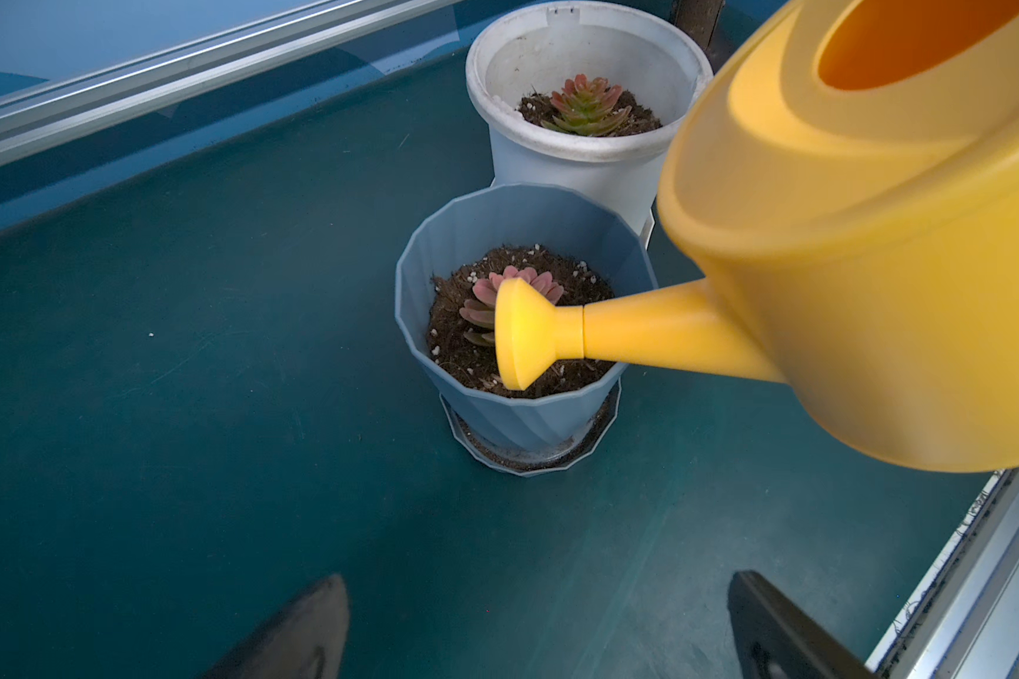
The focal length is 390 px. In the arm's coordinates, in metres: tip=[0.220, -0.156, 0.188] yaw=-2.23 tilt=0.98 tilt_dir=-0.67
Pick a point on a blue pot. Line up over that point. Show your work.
Blue pot: pixel (519, 413)
Going straight down, the gripper lands at: (532, 583)
Error right in the image ~ -0.007 m
Error up in the image ~ 0.065 m
Image right, in the arm's axes = (cos(yaw), sin(yaw)) = (cos(-2.23), sin(-2.23)) = (-0.612, -0.790)
Image up, in the arm's axes = (-sin(yaw), cos(yaw)) = (0.790, -0.612)
Move = error right * image right + error up * image up = -0.007 * (-0.612, -0.790) + 0.065 * (0.790, -0.612) = (0.056, -0.034) m
Goal = tip + move = (0.220, -0.156) + (0.056, -0.034) = (0.276, -0.190) m
Distance to move = sqrt(0.056**2 + (-0.034)**2) = 0.066 m
Lined up to begin with (within 0.02 m)? 0.066 >= 0.02, so no
